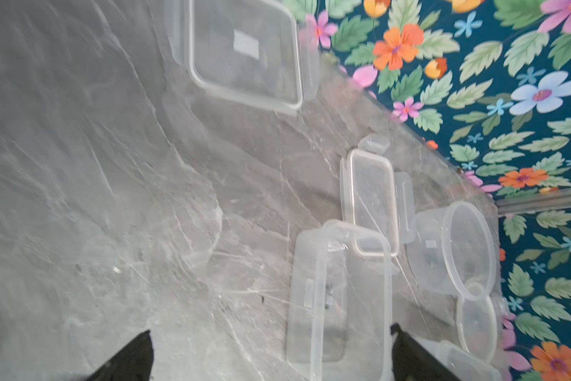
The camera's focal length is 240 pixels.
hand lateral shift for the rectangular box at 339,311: right: 9.0 cm
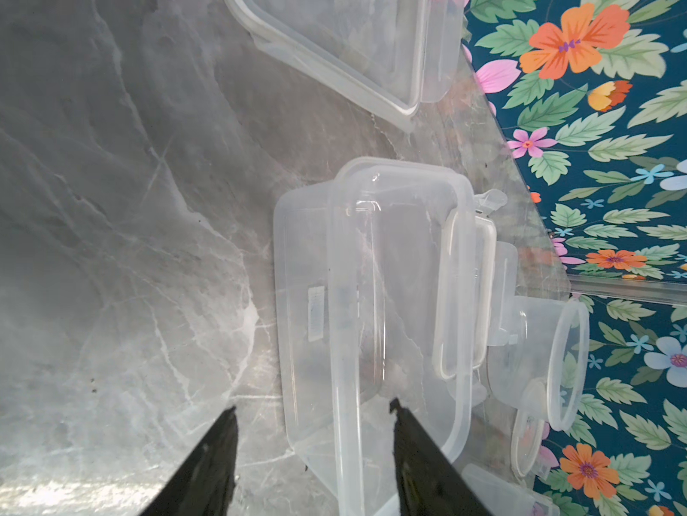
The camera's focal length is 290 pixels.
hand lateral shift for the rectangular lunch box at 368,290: right: 3.7 cm
